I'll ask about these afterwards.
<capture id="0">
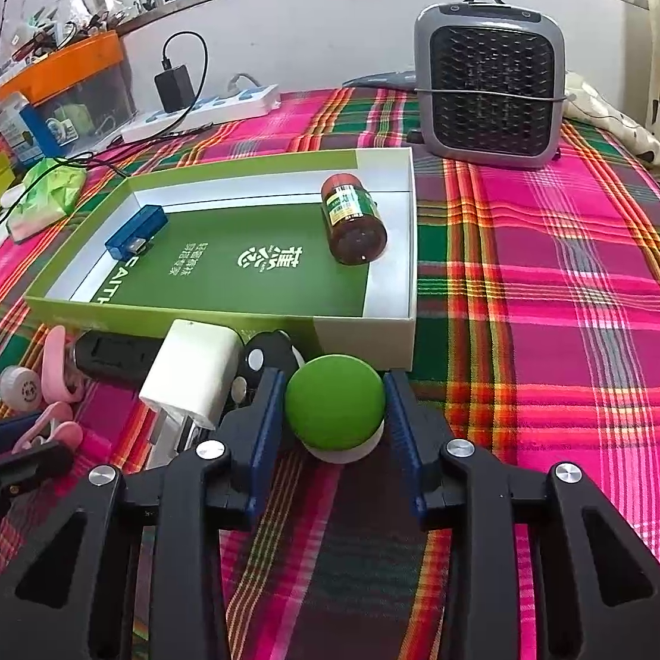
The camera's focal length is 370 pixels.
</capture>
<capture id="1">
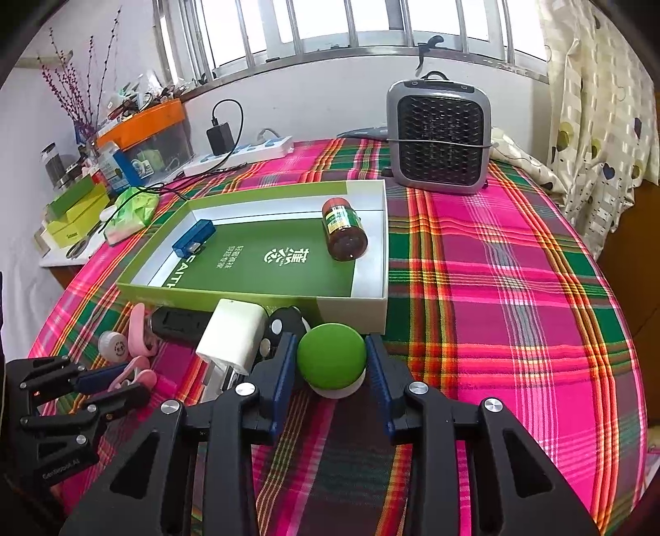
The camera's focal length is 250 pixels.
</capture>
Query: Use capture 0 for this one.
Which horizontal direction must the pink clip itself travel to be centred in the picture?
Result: right
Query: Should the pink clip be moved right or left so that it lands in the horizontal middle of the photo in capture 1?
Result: right
